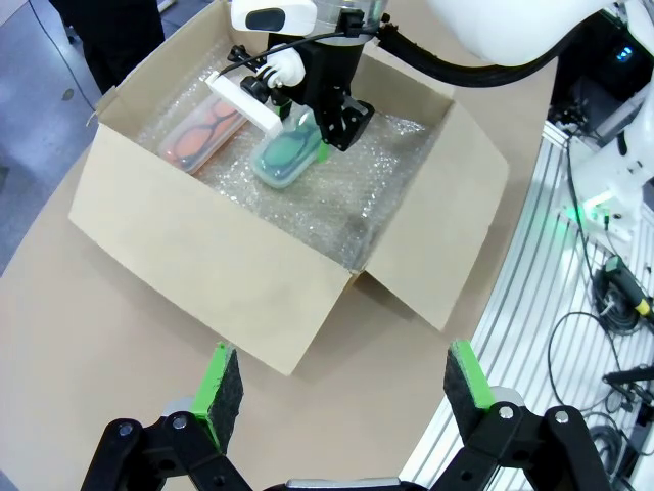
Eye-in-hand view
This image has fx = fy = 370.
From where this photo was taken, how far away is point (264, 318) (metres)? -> Approximately 0.359 metres.
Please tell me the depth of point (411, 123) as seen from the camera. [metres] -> Approximately 0.484 metres.
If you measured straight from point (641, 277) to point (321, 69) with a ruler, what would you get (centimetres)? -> Approximately 88.2 centimetres.
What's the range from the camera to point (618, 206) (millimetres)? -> Approximately 621 millimetres.
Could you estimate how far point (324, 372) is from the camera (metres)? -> Approximately 0.405 metres.
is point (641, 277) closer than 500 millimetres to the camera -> No.
